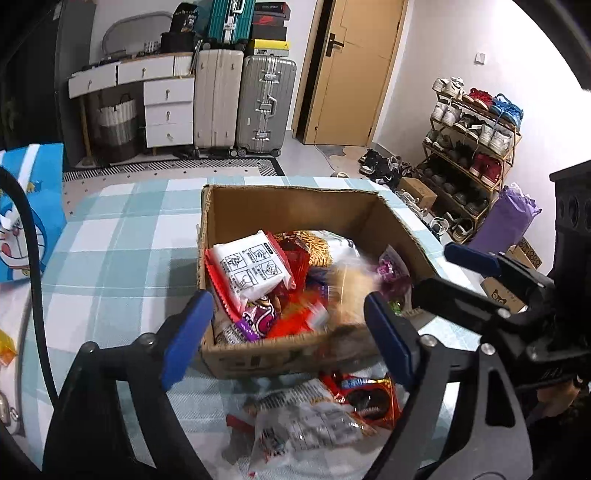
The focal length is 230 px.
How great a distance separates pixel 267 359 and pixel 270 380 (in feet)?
0.299

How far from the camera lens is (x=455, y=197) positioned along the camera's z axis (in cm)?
153.6

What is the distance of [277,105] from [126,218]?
177.3 cm

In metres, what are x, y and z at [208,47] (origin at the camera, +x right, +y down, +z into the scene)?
(-0.685, -1.530, 1.233)

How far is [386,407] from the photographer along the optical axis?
0.176 metres

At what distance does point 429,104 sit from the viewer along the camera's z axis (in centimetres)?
195.2

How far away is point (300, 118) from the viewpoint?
2486mm

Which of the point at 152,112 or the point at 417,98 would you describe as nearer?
the point at 152,112

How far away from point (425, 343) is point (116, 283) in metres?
0.358

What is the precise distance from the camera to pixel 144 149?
5.493ft

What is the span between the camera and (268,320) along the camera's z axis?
0.189 meters

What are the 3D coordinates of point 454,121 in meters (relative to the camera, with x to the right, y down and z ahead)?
(1.372, -0.999, 1.407)

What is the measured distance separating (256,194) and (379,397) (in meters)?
0.270

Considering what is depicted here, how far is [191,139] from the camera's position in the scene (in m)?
1.683

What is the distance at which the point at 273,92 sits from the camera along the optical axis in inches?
63.96

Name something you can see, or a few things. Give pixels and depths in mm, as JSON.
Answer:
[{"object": "counter", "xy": [121, 237], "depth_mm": 314}, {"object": "white noodle packet", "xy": [251, 270], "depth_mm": 196}, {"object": "box", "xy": [295, 211], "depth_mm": 293}]

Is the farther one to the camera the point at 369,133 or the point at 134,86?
the point at 369,133

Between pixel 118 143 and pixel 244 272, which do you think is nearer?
pixel 244 272
